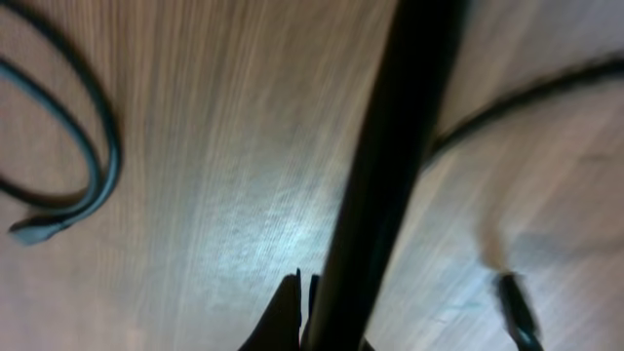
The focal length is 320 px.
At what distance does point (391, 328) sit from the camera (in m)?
0.149

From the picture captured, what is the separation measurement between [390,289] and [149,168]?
12.4 centimetres

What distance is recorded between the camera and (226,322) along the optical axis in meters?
0.182

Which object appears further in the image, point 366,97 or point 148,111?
point 148,111

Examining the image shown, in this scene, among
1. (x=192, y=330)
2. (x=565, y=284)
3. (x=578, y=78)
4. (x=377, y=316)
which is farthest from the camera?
(x=192, y=330)

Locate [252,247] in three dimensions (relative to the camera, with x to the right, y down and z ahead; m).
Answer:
(-0.027, 0.035, 0.152)

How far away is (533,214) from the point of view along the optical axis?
0.109m

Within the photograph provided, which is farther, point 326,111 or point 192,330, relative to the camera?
point 192,330

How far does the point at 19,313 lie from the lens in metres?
0.251

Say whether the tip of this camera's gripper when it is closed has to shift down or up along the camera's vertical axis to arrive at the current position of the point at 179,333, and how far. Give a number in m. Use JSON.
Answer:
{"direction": "down", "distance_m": 0.067}

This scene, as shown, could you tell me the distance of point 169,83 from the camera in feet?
0.419

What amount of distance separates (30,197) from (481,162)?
0.236 metres

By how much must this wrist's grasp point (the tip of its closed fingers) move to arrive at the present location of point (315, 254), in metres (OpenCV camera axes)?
(0.003, 0.001, 0.048)

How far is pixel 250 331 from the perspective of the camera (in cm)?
18.0

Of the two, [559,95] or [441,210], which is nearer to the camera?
[559,95]

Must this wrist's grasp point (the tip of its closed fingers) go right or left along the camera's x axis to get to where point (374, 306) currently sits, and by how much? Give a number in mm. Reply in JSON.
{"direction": "right", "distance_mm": 31}

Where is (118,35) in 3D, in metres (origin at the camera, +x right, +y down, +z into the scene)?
(-0.076, -0.055, 0.125)

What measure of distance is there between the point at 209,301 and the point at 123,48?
0.135m

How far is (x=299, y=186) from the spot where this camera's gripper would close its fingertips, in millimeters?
47

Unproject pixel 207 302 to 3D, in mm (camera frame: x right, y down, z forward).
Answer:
(-58, 73, 179)

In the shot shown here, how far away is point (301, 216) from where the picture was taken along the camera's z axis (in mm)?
136

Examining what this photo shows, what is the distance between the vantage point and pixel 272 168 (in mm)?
131

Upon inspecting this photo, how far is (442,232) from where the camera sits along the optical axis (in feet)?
0.399

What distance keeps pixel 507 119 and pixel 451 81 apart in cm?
2.2

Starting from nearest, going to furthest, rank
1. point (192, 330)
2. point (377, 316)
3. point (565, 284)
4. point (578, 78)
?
point (578, 78) < point (565, 284) < point (377, 316) < point (192, 330)

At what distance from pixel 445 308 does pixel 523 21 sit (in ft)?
0.367

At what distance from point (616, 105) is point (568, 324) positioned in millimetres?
86
